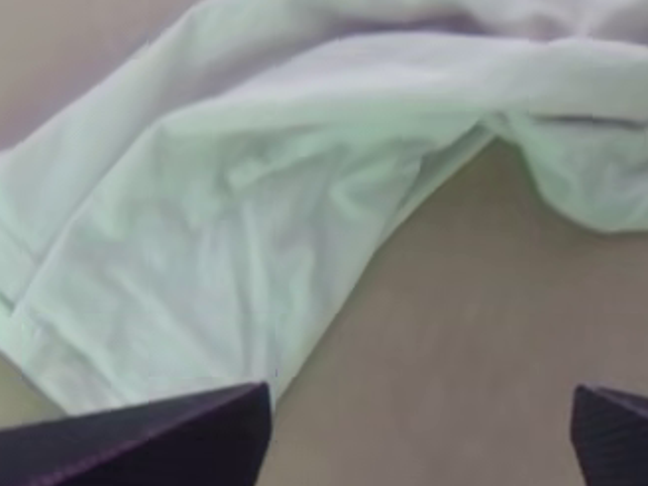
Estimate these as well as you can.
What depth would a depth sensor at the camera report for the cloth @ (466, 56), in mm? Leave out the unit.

305

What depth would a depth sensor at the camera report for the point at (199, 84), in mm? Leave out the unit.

322

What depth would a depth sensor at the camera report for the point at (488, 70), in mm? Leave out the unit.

301

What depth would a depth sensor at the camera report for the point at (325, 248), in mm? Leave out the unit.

324

